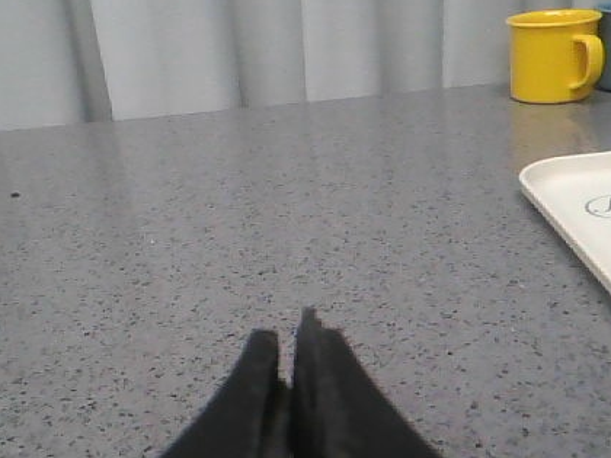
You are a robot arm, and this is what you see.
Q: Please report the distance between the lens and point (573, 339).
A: 28.2 centimetres.
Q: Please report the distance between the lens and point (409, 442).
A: 8.2 centimetres.
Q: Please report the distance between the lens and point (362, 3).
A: 68.1 centimetres.
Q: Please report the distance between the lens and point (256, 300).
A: 34.1 centimetres.
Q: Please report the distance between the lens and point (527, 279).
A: 33.0 centimetres.
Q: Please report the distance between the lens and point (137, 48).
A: 69.3 centimetres.
